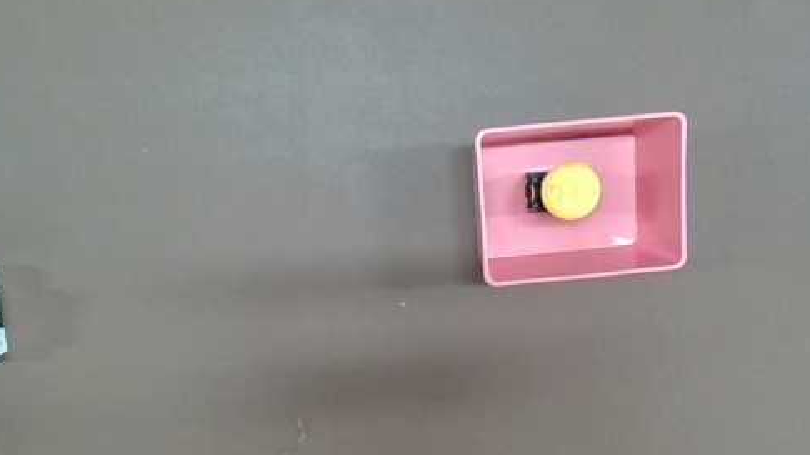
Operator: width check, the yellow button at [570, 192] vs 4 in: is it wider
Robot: No.
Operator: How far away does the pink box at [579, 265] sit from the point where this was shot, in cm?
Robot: 48.1 cm.
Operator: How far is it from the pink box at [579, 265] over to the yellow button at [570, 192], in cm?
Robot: 7.2 cm.
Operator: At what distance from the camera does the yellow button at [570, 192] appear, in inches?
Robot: 16.9 in.
